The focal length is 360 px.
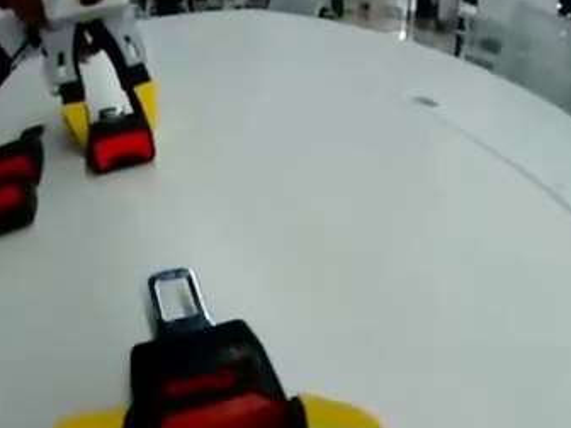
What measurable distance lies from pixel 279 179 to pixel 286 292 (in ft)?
0.355

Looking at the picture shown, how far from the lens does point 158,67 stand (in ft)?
1.795

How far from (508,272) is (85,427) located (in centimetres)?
24.8

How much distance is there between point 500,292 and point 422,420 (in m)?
0.107

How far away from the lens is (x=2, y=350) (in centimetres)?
12.1

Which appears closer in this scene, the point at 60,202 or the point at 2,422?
the point at 2,422

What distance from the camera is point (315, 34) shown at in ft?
2.890

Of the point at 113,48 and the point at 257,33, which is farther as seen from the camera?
the point at 257,33

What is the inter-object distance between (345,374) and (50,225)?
200 mm

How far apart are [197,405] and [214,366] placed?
15 mm

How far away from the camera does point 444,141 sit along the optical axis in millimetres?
362

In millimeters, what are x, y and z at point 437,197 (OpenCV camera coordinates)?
(122, -15, 270)

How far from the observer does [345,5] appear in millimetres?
5387

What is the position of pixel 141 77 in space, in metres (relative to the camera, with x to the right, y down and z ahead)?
(-0.122, -0.126, 0.288)

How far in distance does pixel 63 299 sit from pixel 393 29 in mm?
6276

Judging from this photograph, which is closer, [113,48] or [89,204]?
[89,204]

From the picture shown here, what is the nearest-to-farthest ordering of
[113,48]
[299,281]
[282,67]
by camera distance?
[299,281] → [113,48] → [282,67]

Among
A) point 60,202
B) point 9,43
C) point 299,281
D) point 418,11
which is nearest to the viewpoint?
point 299,281

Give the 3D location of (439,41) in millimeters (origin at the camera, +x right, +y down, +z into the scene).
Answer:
(2452, -2578, 4654)

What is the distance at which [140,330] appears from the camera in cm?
14.7

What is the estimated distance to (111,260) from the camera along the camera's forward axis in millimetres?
180

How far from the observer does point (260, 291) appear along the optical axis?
17.5cm

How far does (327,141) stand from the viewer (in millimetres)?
323
